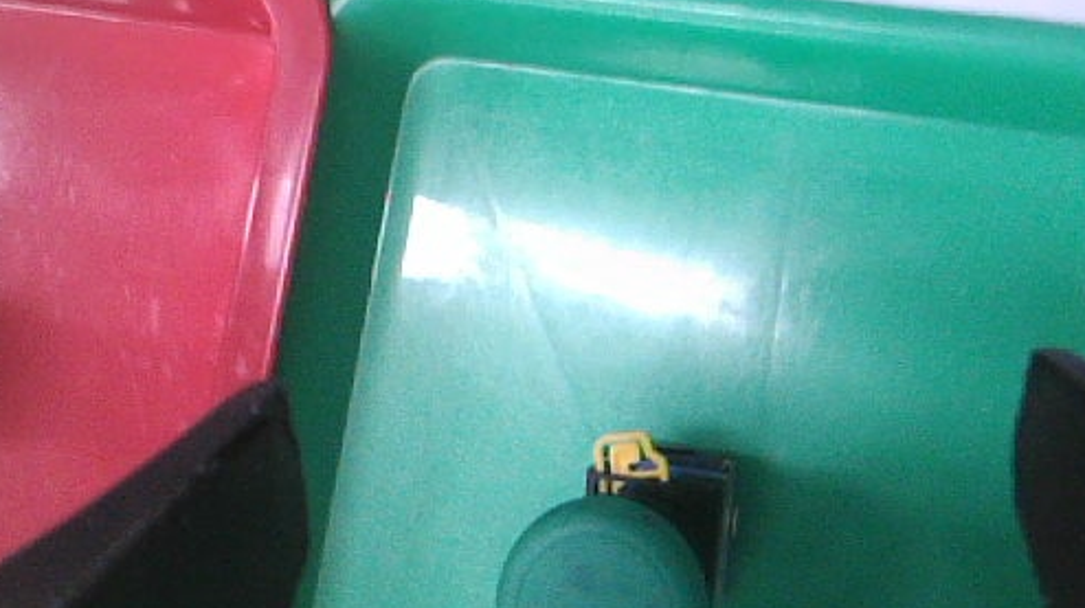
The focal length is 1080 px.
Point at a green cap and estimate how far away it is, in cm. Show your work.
Position in the image: (600, 595)
Opposite edges: (497, 601), (708, 601)
Span in pixels = 708 − 497 = 211 px
Physical span ≈ 3.7 cm
Depth = focal length × physical span ÷ span in pixels = 1080 × 3.7 ÷ 211 = 18.9 cm
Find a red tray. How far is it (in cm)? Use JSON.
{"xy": [141, 49], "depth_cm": 30.2}
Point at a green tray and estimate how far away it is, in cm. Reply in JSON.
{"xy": [780, 233], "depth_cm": 26.8}
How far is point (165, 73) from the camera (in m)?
0.299
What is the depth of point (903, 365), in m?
0.260
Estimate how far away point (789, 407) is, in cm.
26.3
